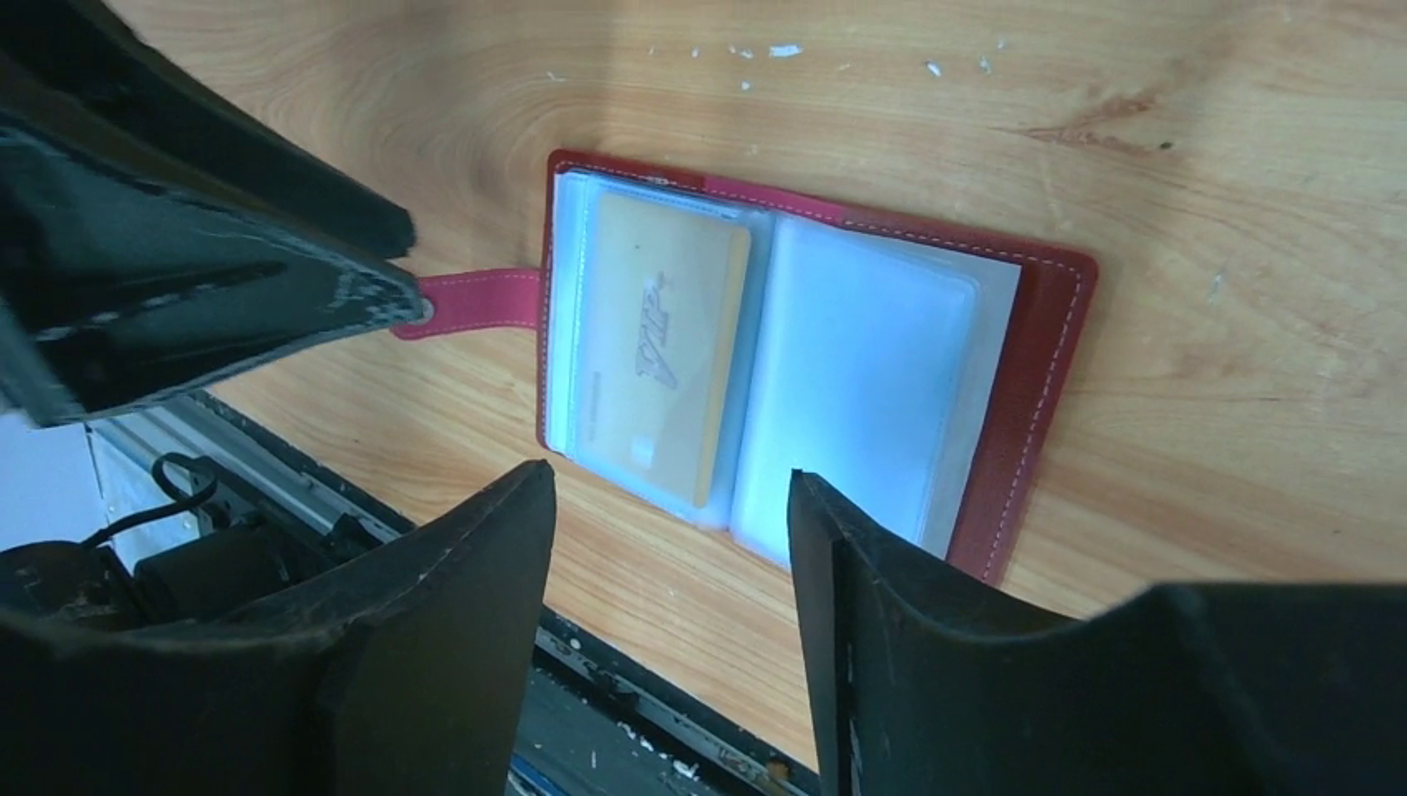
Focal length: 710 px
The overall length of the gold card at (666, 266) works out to 0.08 m.
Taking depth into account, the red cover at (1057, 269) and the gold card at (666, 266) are 0.10 m apart.
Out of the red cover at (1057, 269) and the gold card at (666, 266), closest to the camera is the red cover.
